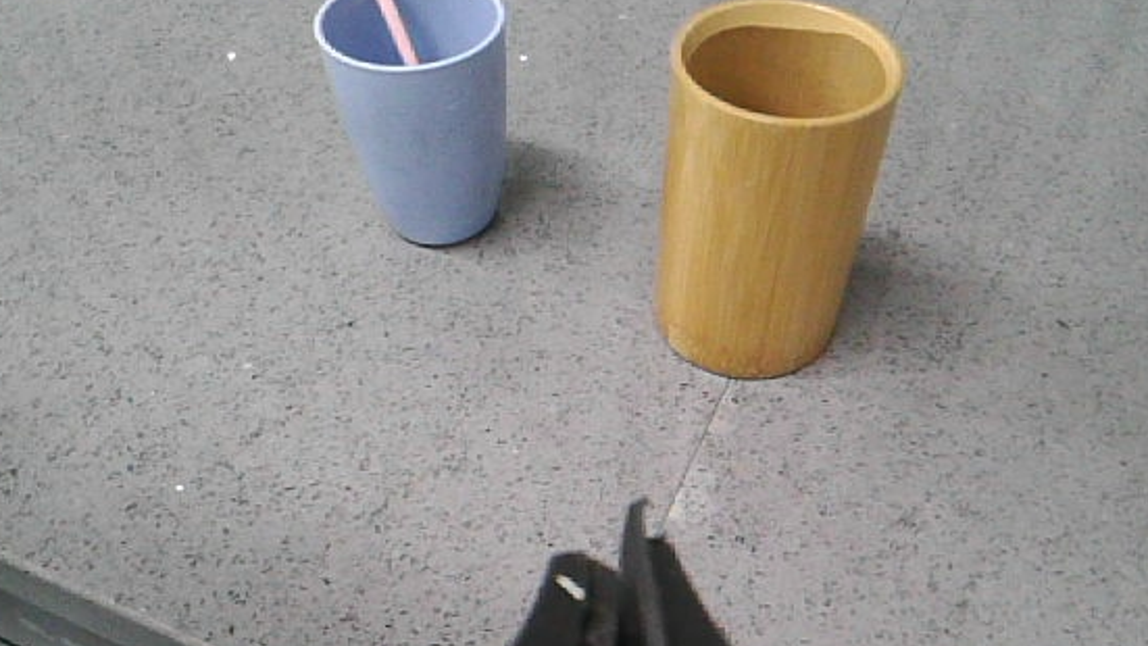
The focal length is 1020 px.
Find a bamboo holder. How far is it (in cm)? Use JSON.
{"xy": [784, 84], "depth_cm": 40.7}
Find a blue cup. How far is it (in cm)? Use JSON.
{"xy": [423, 121], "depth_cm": 42.2}
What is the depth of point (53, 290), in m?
0.472
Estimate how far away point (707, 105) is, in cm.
34.5
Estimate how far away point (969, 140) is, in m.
0.547
